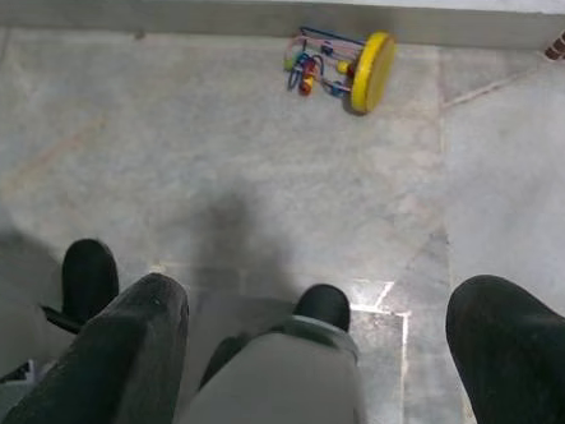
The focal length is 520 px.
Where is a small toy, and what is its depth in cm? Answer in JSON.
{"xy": [361, 63], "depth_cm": 56.3}
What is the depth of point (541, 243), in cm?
62.5
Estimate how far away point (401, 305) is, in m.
0.639
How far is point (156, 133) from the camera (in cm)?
67.1
